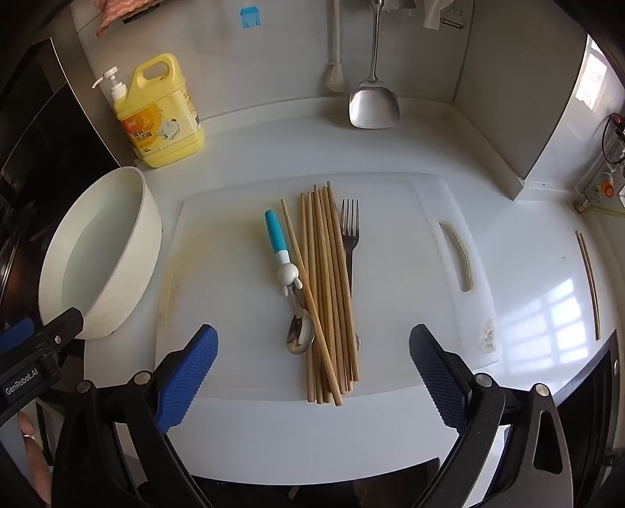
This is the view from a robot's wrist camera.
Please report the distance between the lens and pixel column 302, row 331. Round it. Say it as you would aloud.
Eight inches.
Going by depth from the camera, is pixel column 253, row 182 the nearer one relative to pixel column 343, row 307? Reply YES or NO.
NO.
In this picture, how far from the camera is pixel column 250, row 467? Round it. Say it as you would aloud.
Seven inches.
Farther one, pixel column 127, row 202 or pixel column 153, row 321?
Pixel column 127, row 202.
